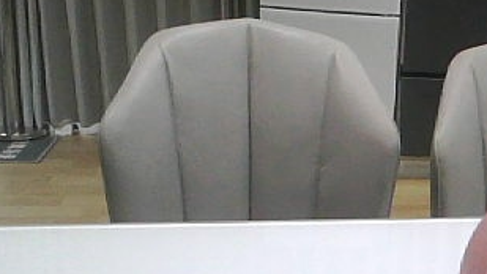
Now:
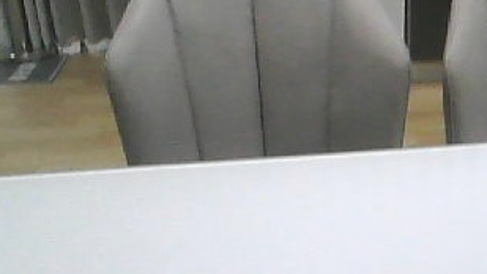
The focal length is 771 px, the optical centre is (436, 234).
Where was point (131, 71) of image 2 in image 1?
[125, 139]
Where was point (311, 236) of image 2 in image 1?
out of view
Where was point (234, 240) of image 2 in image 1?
out of view
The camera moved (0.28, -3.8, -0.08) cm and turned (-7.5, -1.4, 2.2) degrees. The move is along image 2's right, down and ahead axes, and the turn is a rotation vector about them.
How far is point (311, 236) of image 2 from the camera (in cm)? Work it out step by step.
Match in image 1: out of view, so can't triangulate
Estimated depth ≈ 75.5 cm
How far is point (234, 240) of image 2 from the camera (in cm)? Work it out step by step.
Match in image 1: out of view, so can't triangulate
Estimated depth ≈ 74.4 cm
